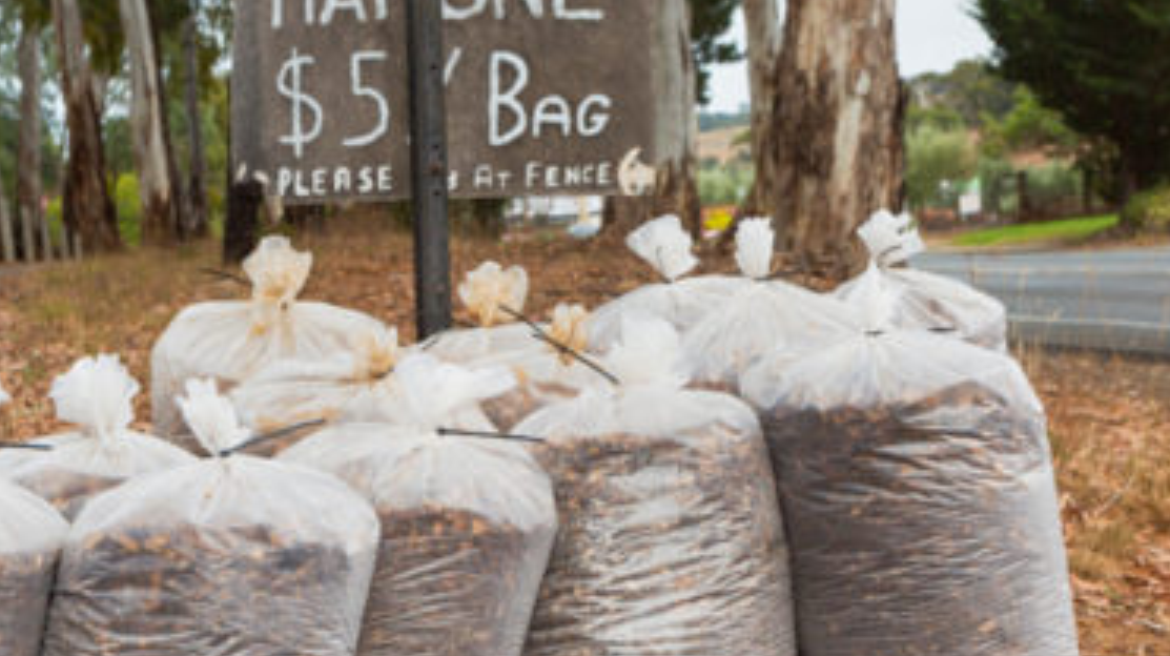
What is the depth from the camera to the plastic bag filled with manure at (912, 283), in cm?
335.7
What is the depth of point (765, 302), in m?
3.148
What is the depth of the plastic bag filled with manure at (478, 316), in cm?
311.8
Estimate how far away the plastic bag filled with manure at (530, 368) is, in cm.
292.4
